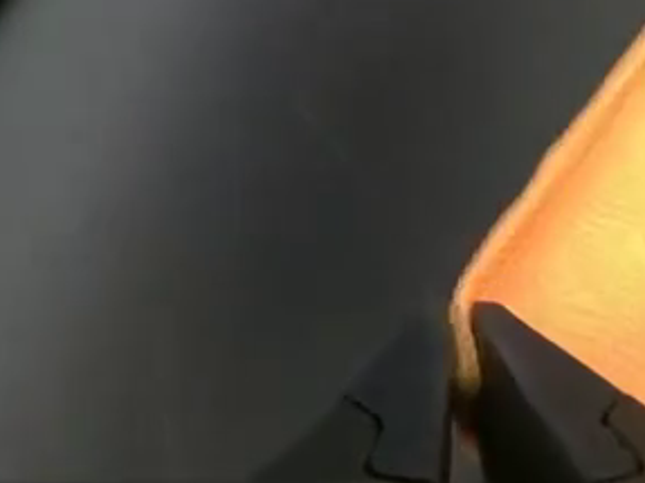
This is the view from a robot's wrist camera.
What distance separates the spot at (187, 57) from the camera? 20.4 cm
Give the depth of the spot at (383, 436) relative to the camera. 6.6 cm
checking depth order, the spot at (320, 138) or the spot at (556, 322) nearer the camera? the spot at (556, 322)
Find which of the spot at (369, 158) and the spot at (79, 88) lies farther from the camera. the spot at (79, 88)
Please give distance of the spot at (383, 436) from the spot at (369, 158). 10.4 cm
Calculate the distance from the spot at (556, 322) to the spot at (187, 57). 12.8 cm
Please give distance of the spot at (634, 272) from the spot at (320, 138). 7.9 cm
What's the distance to the spot at (634, 272) from the camera position? 12.6 cm
